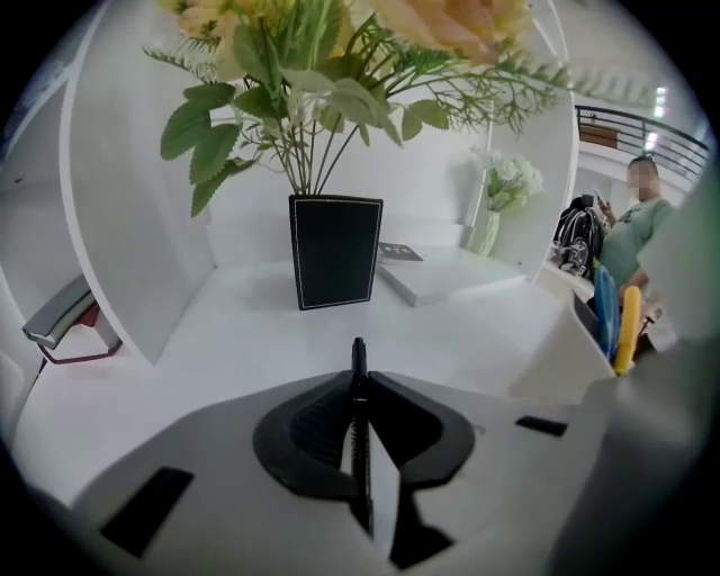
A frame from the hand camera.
Would point (x=299, y=363) be farther from the viewpoint than point (x=213, y=295)? Yes or no?
no

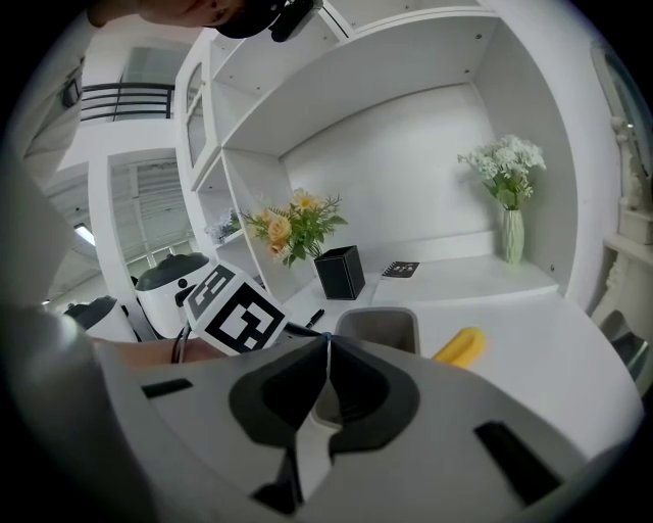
Would the holder at (x=378, y=328) be farther from the viewpoint than point (x=455, y=170)? Yes or no?
no

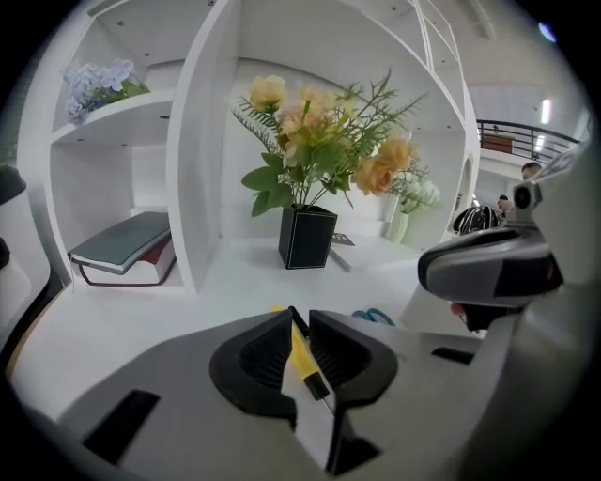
Would point (x=390, y=203) be farther from the viewpoint than point (x=242, y=177)? Yes or no?
yes

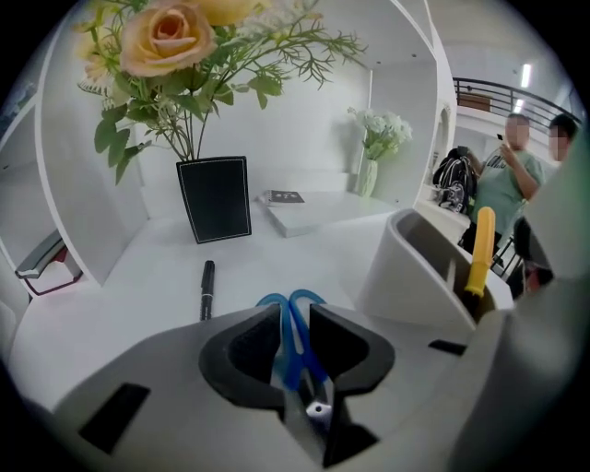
Would the black pen at (x=206, y=288) be farther from the viewpoint than the black square vase at (x=214, y=199)? Yes or no?
no

